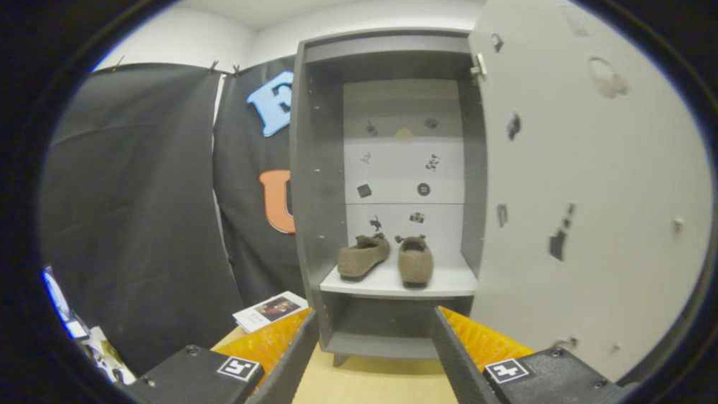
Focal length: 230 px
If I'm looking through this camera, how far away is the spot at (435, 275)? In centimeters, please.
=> 50.1
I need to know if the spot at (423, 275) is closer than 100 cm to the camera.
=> yes
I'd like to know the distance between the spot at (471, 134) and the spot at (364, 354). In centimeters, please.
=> 69.1
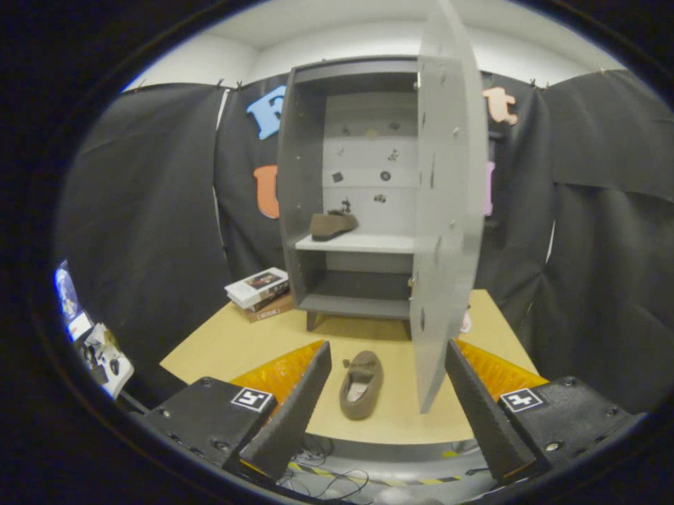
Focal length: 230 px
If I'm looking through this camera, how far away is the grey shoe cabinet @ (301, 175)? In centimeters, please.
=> 31.1
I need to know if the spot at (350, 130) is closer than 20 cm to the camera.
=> no
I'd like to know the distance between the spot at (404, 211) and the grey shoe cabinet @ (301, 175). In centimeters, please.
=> 17.5
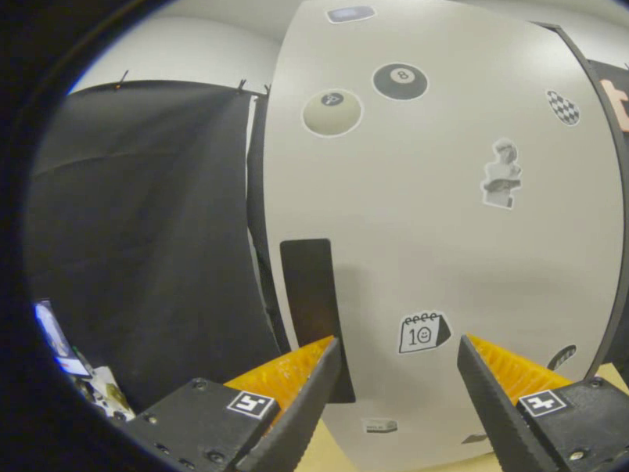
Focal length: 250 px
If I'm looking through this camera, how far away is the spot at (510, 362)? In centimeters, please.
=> 8.0
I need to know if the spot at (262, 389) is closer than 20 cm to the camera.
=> yes
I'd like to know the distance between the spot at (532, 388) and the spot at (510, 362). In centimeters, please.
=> 2.6
